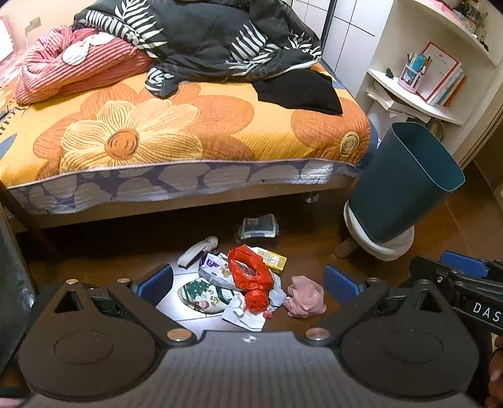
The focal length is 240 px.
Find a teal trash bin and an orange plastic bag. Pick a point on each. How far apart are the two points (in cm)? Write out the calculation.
Teal trash bin: pixel (411, 173), depth ≈ 41.6 cm
Orange plastic bag: pixel (259, 284), depth ≈ 60.5 cm
Gap across the image ≈ 42.6 cm
Depth gap = 60.5 - 41.6 = 18.9 cm
Distance = √(gap across the image² + depth gap²) = √(42.6² + 18.9²) = 46.6 cm
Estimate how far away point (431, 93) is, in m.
0.674
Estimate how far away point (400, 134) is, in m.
0.519
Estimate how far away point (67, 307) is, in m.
0.067
